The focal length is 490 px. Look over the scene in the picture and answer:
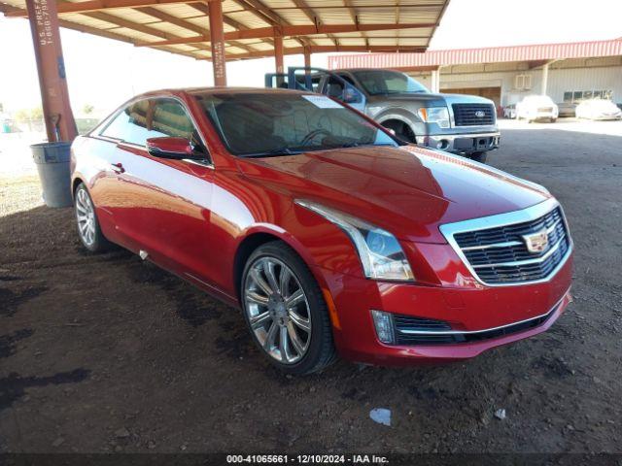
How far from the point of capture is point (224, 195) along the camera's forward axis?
2902 mm

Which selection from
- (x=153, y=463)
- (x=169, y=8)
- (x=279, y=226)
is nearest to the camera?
(x=153, y=463)

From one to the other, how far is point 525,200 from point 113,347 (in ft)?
8.64

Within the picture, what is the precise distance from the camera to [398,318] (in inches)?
88.4

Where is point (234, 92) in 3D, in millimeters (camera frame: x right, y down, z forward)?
(-584, -1075, 3715)

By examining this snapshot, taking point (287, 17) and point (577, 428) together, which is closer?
point (577, 428)

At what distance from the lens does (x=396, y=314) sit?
7.33 feet

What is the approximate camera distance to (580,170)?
9406 mm

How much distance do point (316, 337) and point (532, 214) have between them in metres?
1.28

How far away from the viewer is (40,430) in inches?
91.2

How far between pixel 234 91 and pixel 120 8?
420 inches

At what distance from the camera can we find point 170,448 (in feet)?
7.21

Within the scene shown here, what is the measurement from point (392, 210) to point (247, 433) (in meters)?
1.26

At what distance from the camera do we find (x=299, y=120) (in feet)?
12.1

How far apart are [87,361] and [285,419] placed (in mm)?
1352

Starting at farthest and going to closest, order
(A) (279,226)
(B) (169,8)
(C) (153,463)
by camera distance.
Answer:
1. (B) (169,8)
2. (A) (279,226)
3. (C) (153,463)

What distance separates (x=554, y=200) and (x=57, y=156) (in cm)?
647

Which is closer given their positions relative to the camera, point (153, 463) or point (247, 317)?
point (153, 463)

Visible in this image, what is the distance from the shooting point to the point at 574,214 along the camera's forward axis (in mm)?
6035

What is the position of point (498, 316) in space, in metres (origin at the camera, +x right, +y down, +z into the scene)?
(0.87, 0.39, 2.27)

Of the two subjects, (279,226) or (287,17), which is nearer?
(279,226)

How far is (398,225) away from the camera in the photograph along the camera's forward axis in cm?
226

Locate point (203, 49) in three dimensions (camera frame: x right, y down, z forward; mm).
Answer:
(-4930, -8410, 22281)
